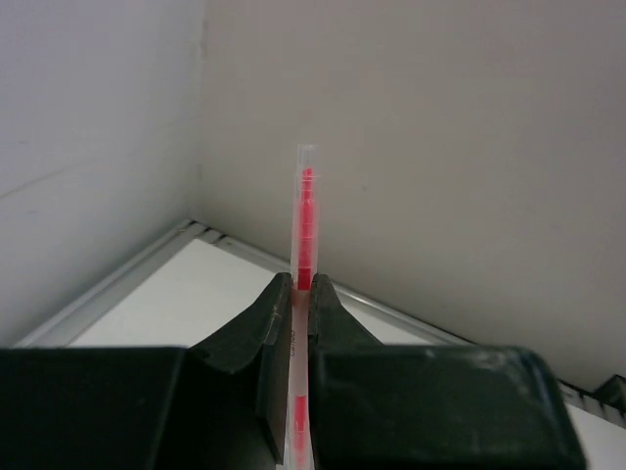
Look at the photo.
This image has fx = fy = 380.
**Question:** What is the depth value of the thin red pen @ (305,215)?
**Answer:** 13.9 cm

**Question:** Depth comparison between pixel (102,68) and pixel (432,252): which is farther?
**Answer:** pixel (432,252)

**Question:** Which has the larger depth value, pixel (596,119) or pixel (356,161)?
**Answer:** pixel (356,161)

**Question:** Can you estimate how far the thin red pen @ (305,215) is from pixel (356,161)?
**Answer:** 42.8 cm

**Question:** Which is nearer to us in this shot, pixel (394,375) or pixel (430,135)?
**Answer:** pixel (394,375)

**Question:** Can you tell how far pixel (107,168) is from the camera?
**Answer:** 45.6 cm

